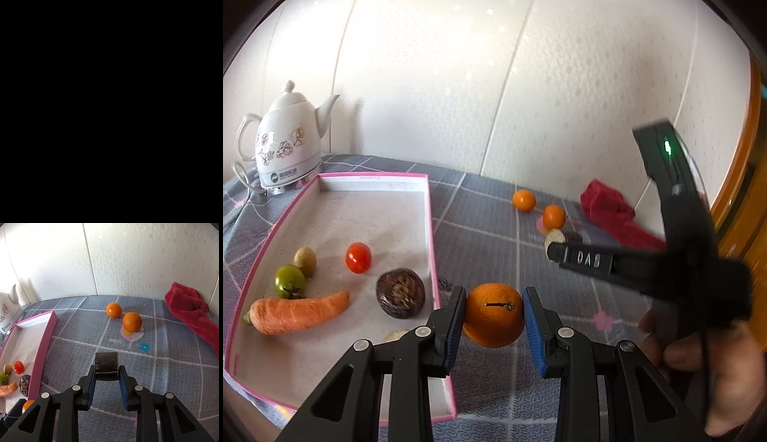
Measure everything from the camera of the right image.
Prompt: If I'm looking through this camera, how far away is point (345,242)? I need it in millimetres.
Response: 191 mm.

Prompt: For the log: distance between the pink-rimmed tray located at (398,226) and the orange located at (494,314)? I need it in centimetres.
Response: 18.3 cm.

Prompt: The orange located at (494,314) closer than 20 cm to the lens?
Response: Yep.

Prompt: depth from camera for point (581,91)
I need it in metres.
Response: 0.303 m.

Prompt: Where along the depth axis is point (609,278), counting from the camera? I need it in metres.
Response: 0.095 m.

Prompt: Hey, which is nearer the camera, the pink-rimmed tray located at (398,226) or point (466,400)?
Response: Point (466,400).

